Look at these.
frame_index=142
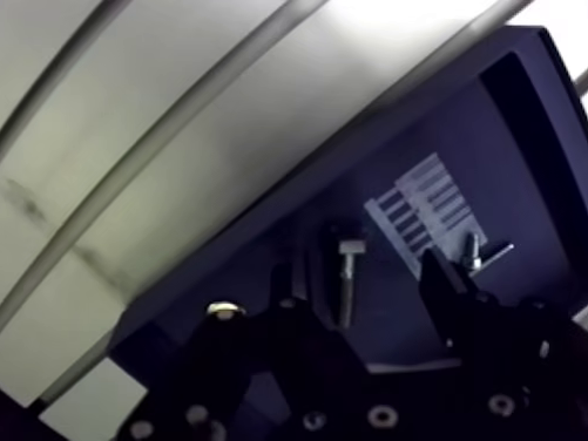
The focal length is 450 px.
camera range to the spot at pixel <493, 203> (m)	0.178
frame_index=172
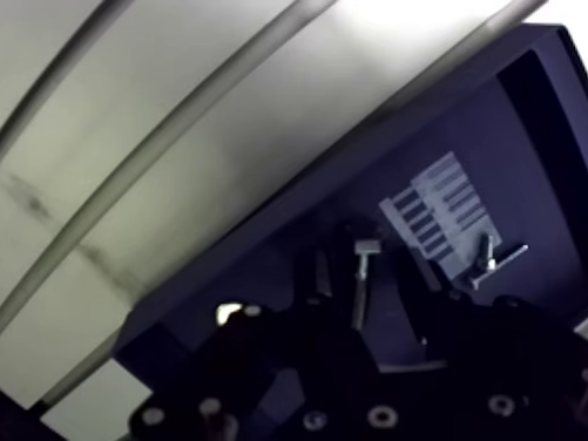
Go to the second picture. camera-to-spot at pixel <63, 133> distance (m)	0.159
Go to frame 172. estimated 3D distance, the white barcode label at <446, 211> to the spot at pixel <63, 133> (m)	0.156
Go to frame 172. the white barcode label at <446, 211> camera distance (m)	0.174
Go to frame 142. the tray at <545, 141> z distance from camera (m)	0.155
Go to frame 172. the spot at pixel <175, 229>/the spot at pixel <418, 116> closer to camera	spot at pixel <418, 116>
